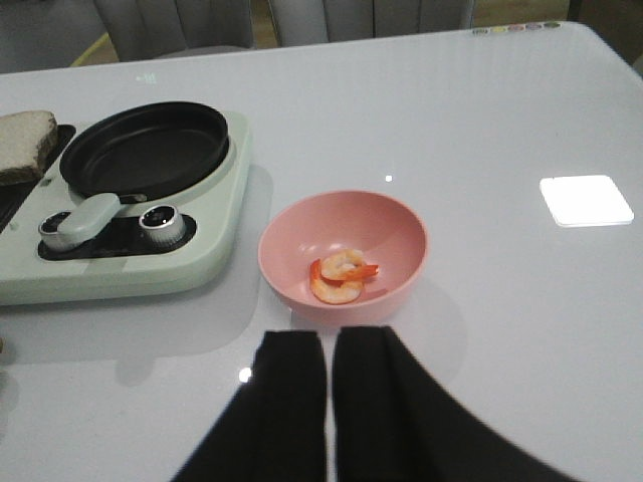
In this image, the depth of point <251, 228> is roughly 19.5 inches.
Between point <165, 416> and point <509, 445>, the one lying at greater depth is point <165, 416>.
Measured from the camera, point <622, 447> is 11.9 inches away.
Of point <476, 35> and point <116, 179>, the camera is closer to point <116, 179>.
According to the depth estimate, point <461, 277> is 16.4 inches from the camera.
